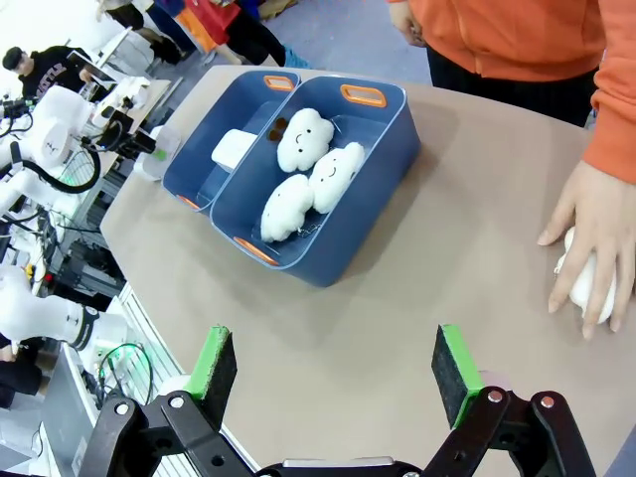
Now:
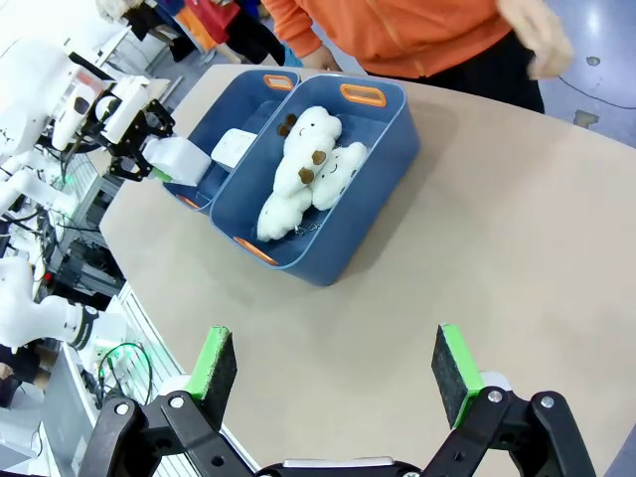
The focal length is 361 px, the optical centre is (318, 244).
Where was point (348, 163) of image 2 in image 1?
[346, 165]
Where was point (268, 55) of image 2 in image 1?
[269, 55]
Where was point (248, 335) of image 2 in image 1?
[249, 335]
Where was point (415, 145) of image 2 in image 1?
[415, 145]
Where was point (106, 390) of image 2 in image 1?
[107, 390]
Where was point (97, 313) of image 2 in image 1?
[98, 314]
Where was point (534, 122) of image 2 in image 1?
[533, 123]
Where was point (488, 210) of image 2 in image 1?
[488, 210]
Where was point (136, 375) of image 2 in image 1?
[137, 375]
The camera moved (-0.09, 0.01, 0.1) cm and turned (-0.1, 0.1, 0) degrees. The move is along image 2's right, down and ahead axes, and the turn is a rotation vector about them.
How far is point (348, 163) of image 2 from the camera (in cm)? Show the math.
Same point in image 1: (346, 165)
Lens distortion: small
Corrected for the turn = (346, 165) rotated by (0.1, -0.1, 0) degrees = (345, 164)
Disparity in x = 345 − 348 = -3 px, too small to triangulate
Depth ≈ 47.0 cm
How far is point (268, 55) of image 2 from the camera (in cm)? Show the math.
Same point in image 1: (269, 55)
Lens distortion: too large to triangulate
Depth ≈ 201.7 cm
